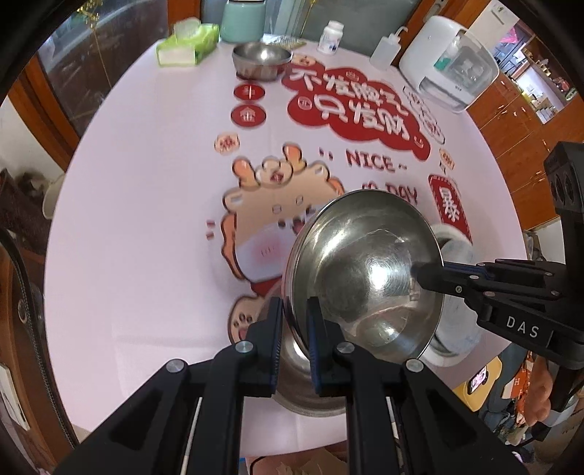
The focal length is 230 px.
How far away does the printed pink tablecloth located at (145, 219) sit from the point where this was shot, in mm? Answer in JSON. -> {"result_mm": 230}
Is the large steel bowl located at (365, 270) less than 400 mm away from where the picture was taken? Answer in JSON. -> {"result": true}
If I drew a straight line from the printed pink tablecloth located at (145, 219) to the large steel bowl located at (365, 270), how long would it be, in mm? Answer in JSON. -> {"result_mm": 246}
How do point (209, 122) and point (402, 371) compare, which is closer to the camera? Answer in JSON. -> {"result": "point (402, 371)"}
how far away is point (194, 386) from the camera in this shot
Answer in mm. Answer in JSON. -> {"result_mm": 63}
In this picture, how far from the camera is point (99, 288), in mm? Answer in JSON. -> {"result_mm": 194}
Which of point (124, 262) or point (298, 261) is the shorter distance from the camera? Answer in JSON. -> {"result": "point (298, 261)"}
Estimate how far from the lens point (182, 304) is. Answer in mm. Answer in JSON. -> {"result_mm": 216}
